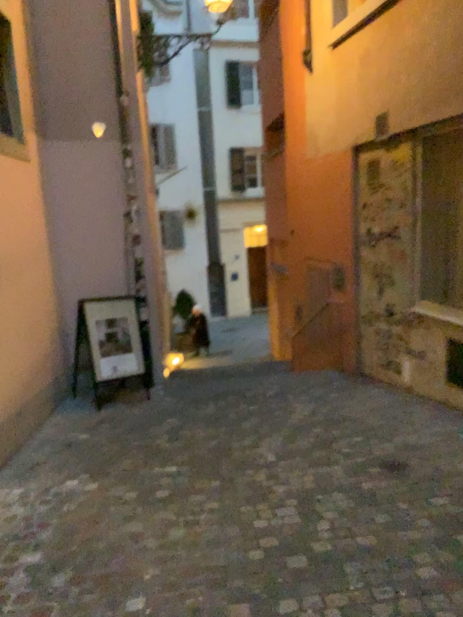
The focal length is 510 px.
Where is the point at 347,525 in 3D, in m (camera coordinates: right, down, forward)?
(0.59, 1.13, 2.61)

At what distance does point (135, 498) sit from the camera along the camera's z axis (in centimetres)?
307

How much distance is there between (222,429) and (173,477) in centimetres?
102

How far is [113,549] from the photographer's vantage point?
2537mm

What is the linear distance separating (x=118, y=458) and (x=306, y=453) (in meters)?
1.37

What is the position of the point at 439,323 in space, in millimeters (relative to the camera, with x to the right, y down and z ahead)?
(1806, 184, 4457)

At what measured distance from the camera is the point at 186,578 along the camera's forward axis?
2289 mm

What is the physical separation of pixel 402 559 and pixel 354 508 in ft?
1.66

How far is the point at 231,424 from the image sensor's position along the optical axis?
4465mm

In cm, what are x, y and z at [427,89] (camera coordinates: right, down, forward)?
(160, -174, 420)

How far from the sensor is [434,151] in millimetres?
4535

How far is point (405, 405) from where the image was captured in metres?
4.51

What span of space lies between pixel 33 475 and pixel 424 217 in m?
3.95

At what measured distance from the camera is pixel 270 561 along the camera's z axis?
2367 mm

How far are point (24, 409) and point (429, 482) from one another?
3242 millimetres

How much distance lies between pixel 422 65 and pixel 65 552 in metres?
4.32

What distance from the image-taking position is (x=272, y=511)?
2.83 meters

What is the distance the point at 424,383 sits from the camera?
4625mm
